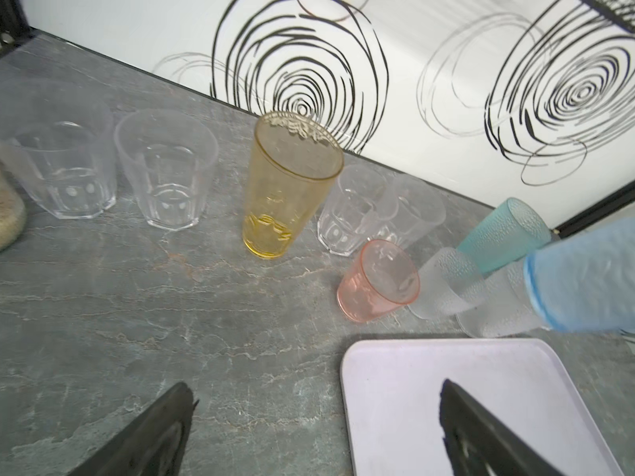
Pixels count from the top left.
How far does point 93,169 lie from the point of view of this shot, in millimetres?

235

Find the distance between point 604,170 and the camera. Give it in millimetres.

601

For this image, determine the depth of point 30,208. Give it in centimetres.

25.5

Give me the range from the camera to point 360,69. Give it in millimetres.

465

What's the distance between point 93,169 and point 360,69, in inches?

16.4

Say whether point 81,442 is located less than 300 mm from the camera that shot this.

yep

